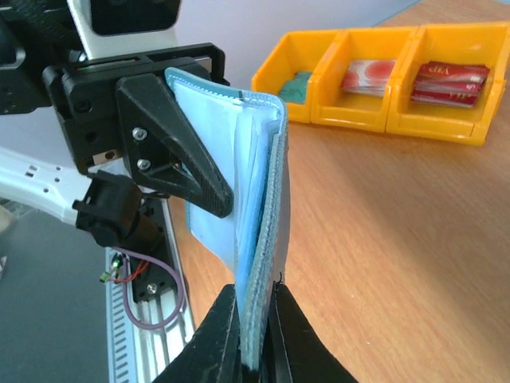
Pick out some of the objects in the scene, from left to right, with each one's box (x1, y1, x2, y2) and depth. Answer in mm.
- yellow plastic bin: [252, 30, 339, 123], 613 mm
- yellow plastic bin: [311, 27, 418, 132], 535 mm
- yellow plastic bin: [386, 22, 510, 145], 442 mm
- red packet: [411, 89, 478, 108], 458 mm
- red packet: [414, 77, 483, 94], 443 mm
- red packet: [417, 61, 490, 83], 479 mm

